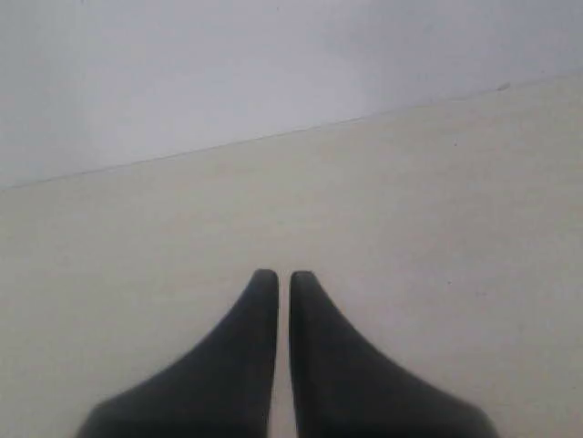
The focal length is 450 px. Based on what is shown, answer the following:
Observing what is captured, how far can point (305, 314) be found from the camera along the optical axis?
0.298 ft

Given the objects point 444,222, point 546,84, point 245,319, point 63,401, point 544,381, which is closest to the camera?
point 245,319

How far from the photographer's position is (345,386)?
2.51 inches

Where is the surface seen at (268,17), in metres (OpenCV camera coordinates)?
(-0.026, -0.224, 0.558)

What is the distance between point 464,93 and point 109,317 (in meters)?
0.557

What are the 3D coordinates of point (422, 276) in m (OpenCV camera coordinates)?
(0.111, 0.064, 0.376)

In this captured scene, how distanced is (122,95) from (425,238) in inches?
16.55

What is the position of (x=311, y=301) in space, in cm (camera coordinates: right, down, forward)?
(0.5, 2.2, 9.7)

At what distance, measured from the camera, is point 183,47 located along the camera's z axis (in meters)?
0.564

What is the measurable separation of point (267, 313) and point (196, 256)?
37.5 centimetres

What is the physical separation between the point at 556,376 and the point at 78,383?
0.335 meters

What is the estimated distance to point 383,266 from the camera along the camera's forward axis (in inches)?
15.49

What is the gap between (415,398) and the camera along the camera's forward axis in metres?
0.061

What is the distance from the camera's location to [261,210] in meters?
0.505

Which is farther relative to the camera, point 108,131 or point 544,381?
point 108,131

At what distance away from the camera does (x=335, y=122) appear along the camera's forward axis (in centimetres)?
65.5

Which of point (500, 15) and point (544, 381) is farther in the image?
point (500, 15)

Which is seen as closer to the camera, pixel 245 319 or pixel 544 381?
pixel 245 319

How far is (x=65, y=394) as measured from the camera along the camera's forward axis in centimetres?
33.9

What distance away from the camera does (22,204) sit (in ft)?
2.044

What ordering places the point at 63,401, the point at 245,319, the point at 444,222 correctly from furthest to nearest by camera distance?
1. the point at 444,222
2. the point at 63,401
3. the point at 245,319

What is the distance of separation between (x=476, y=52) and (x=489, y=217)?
31.2 centimetres

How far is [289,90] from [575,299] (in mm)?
419
